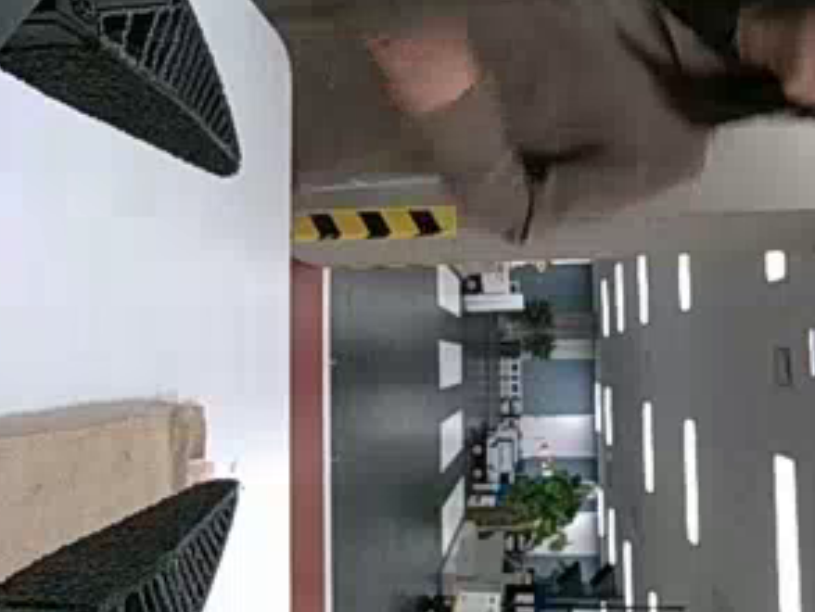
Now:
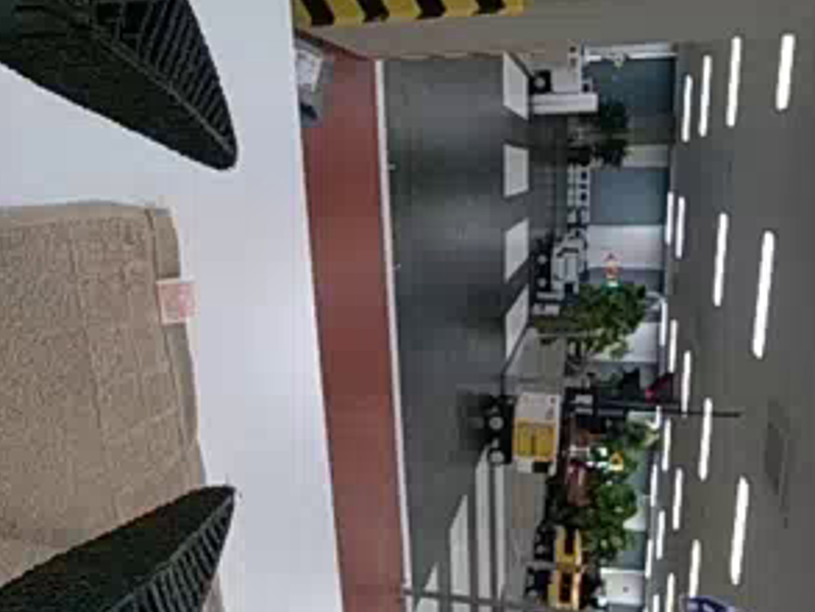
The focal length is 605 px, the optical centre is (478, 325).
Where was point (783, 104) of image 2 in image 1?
[686, 306]
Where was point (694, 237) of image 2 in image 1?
[622, 426]
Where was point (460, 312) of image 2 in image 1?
[394, 507]
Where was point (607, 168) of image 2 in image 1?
[537, 360]
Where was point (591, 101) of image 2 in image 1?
[518, 300]
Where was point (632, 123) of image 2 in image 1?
[557, 320]
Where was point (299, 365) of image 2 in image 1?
[274, 545]
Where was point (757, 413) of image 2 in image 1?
[702, 603]
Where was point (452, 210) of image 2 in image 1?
[389, 402]
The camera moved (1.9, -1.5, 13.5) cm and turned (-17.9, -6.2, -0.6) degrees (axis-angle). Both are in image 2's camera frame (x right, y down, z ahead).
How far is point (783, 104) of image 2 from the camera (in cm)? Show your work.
In image 1: (686, 306)
Lens distortion: small
Corrected for the turn = (686, 306) rotated by (17.9, 6.2, 0.6) degrees = (780, 105)
Shift in x = 780 - 783 = -3 px, too small to triangulate
Depth ≈ 558.9 cm
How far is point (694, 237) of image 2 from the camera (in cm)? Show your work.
In image 1: (622, 426)
Lens distortion: small
Corrected for the turn = (622, 426) rotated by (17.9, 6.2, 0.6) degrees = (693, 237)
Shift in x = 693 - 694 = -1 px, too small to triangulate
Depth ≈ 1026.9 cm
